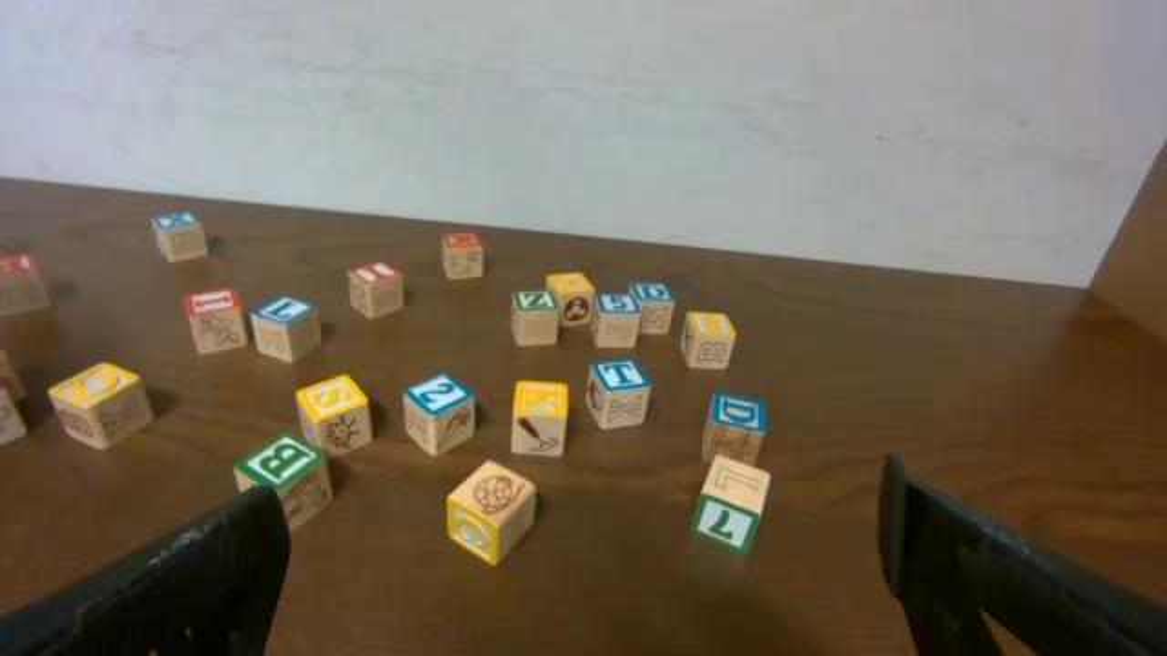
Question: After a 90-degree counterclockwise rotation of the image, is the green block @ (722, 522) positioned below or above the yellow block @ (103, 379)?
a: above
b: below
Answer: a

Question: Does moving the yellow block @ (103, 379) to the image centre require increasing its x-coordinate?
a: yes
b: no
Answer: a

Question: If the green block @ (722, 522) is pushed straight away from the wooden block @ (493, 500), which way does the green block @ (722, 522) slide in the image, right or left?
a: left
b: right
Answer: b

